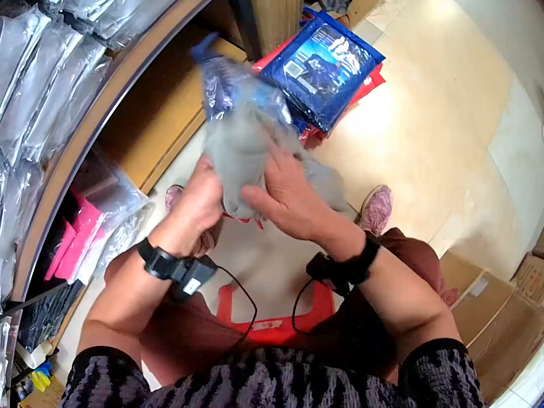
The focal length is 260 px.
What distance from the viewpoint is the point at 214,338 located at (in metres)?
0.440

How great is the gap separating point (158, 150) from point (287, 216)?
0.618 metres

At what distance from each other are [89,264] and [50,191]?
0.407 m

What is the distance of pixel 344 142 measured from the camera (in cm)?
80.8

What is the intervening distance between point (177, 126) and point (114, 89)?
1.423ft

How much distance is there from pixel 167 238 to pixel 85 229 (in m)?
0.416

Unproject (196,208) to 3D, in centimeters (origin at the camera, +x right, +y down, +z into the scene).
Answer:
(-8.8, 0.5, 29.4)

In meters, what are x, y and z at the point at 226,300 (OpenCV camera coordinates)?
(-0.137, 0.303, 0.761)

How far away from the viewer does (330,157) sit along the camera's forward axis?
812mm

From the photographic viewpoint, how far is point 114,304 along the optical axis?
26.5 cm

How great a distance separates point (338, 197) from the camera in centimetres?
44.2

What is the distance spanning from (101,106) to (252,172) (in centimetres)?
27.6

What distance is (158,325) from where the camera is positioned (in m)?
0.414

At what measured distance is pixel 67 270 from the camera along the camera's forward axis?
56.6 centimetres

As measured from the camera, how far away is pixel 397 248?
1.424ft

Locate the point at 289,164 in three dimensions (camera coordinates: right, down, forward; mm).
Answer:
(24, -52, 334)

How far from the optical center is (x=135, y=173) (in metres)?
0.727

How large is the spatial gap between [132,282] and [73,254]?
463 millimetres
